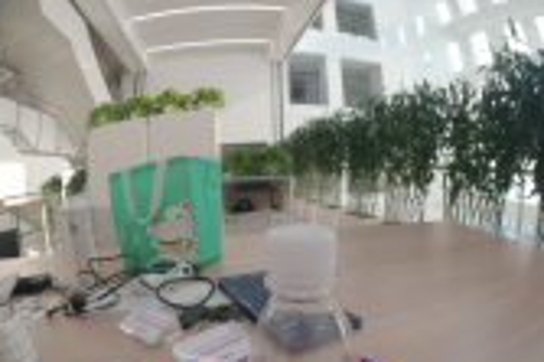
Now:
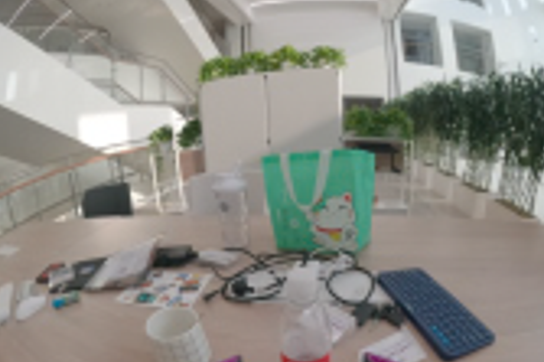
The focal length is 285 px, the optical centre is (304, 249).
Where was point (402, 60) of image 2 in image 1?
[287, 102]
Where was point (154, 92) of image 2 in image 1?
[50, 142]
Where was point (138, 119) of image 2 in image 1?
[34, 169]
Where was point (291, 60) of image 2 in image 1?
[173, 103]
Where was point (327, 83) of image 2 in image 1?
[204, 124]
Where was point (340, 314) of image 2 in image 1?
[167, 317]
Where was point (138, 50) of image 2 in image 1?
[41, 96]
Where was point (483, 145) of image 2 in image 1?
[366, 171]
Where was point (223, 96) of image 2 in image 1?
[107, 142]
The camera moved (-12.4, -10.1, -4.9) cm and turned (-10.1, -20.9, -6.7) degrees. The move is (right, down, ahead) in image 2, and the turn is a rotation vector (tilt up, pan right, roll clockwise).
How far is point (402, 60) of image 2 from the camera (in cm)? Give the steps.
In image 1: (287, 102)
Lens distortion: too large to triangulate
Depth ≈ 567.1 cm
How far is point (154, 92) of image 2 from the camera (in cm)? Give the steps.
In image 1: (50, 142)
Lens distortion: too large to triangulate
Depth ≈ 429.1 cm
